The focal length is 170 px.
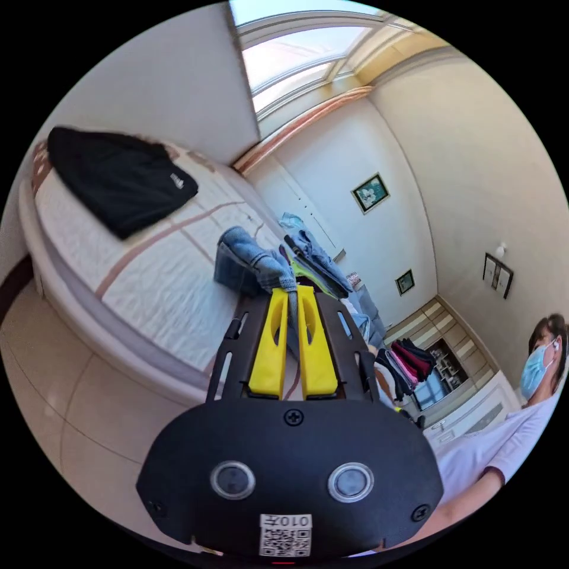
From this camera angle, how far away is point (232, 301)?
12.82 inches

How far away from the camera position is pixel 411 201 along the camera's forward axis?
2.46 metres

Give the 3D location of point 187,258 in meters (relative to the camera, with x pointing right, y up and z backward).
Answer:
(-0.182, 0.060, -0.270)

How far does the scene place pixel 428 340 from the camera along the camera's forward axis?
11.299ft

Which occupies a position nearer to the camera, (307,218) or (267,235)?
(267,235)

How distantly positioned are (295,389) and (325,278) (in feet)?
2.05

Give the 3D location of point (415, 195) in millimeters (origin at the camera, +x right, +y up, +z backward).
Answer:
(2546, 1898, -2397)

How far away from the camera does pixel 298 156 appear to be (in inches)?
79.79

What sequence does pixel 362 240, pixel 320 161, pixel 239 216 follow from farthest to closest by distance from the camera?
1. pixel 362 240
2. pixel 320 161
3. pixel 239 216

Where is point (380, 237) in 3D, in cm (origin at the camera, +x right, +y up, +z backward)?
(178.5, 101.3, -282.1)

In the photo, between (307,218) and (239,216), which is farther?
(307,218)

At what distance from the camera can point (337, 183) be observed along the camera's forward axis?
2.28 meters

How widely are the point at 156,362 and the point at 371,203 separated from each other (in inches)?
128.91

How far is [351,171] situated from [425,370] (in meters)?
2.82

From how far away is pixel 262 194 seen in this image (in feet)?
7.33

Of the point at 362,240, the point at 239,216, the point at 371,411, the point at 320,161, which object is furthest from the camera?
the point at 362,240

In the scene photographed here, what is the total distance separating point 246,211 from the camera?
0.92 metres

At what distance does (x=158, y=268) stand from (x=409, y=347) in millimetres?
1416

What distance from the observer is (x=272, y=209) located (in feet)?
7.69

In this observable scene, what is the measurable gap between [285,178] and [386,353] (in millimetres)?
2536

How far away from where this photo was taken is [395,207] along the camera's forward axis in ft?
8.27

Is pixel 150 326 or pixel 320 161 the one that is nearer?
pixel 150 326

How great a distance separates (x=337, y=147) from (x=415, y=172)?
167.8 cm
